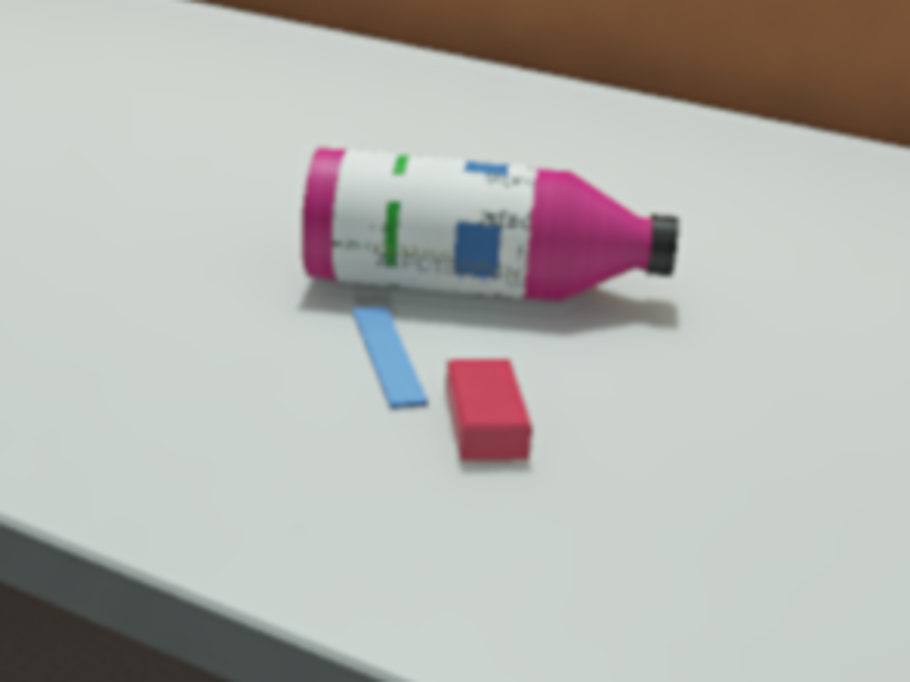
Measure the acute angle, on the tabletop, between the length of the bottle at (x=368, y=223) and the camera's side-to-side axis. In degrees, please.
6°

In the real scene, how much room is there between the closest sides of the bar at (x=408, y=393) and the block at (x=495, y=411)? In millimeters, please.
7 millimeters

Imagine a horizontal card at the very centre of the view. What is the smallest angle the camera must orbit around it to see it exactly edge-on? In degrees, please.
28°

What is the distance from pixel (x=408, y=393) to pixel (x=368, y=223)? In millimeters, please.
96 millimeters

